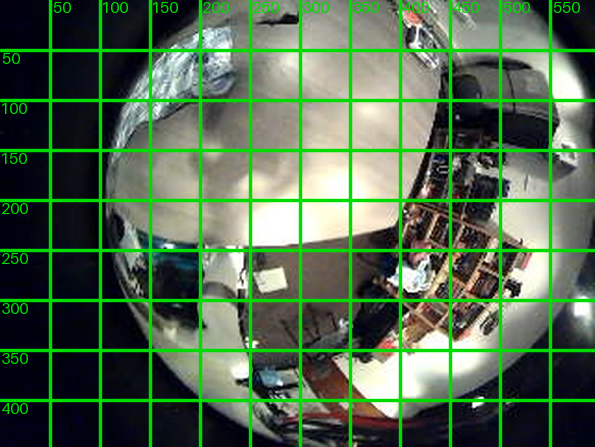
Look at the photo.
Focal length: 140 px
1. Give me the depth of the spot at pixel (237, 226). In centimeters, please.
approx. 22.8 cm
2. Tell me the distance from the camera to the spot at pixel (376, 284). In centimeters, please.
approx. 200.1 cm
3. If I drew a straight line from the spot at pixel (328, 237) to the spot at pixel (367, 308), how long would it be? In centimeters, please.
approx. 185.8 cm
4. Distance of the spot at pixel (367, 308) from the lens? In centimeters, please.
approx. 157.5 cm
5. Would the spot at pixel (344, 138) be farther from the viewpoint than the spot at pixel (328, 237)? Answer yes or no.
no
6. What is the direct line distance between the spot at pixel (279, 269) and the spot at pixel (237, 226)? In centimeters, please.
approx. 114.2 cm
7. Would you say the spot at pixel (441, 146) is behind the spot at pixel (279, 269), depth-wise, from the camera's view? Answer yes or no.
yes
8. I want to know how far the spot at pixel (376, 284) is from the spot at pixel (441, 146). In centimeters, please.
approx. 235.8 cm
